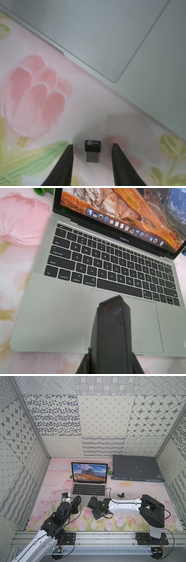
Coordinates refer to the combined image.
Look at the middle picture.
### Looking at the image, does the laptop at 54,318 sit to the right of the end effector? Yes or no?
no

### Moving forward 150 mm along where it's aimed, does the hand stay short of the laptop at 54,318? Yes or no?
no

